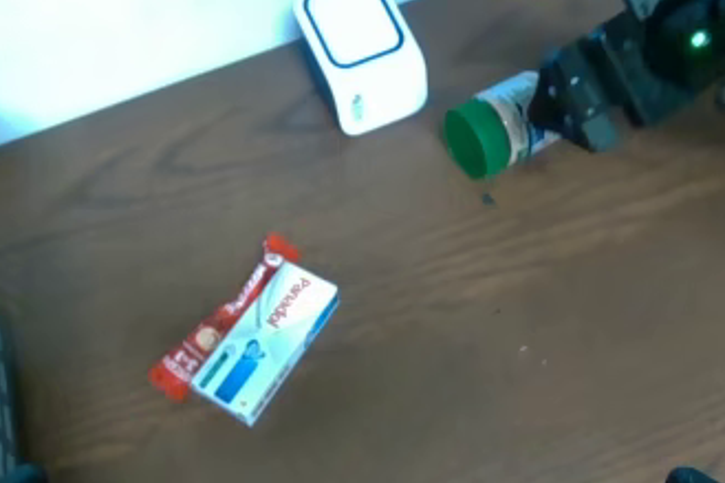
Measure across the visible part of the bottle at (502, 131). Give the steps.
Real size: about 6.5 cm
Opposite edges: (483, 91), (518, 162)
Size in the image = sqrt((518 - 483)^2 + (162 - 91)^2) = 79 px
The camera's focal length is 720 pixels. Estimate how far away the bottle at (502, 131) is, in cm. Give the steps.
Distance from the camera = focal length * real size / size in the image = 720 * 6.5 / 79 = 59.2 cm
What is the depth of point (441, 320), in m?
0.556
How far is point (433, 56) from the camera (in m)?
0.713
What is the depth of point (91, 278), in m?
0.606
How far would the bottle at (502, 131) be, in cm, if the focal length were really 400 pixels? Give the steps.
Distance from the camera = focal length * real size / size in the image = 400 * 6.5 / 79 = 32.9 cm
